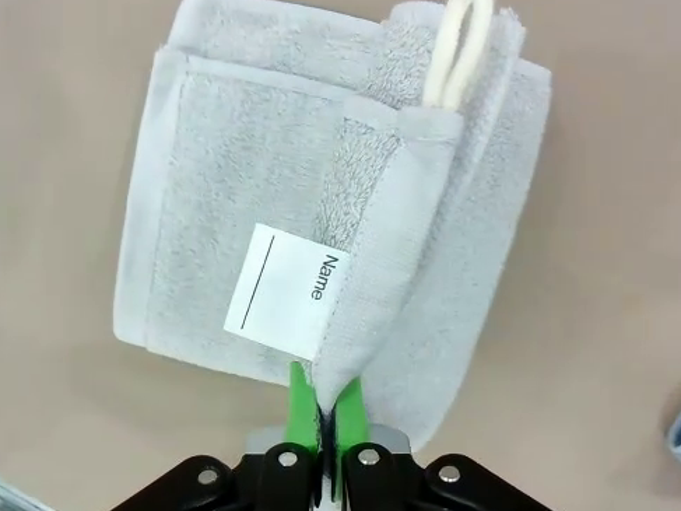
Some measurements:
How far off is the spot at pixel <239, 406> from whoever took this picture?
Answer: Around 29.1 centimetres
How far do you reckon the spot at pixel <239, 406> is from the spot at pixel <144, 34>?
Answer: Around 21.5 centimetres
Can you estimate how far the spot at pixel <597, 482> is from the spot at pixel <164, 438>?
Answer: Around 30.3 centimetres
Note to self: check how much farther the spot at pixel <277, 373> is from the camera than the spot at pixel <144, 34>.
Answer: Around 5.6 centimetres
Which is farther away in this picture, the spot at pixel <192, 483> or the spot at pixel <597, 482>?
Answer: The spot at pixel <597, 482>
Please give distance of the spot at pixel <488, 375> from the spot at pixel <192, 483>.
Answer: Around 21.7 centimetres
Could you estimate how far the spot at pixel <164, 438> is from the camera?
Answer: Around 30.3 centimetres
